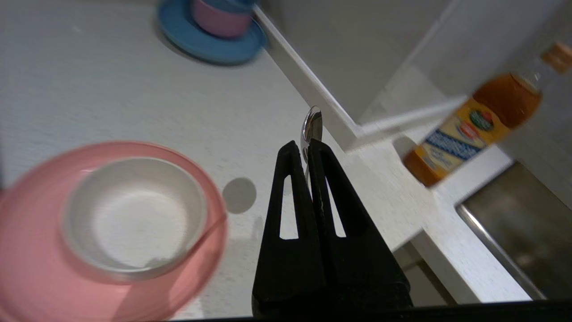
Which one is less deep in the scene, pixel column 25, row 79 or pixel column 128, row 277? pixel column 128, row 277
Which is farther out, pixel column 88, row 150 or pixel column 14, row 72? pixel column 14, row 72
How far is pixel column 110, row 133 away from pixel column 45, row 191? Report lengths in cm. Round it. 11 cm
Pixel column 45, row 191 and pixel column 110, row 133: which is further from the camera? pixel column 110, row 133
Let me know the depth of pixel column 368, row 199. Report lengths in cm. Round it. 45 cm
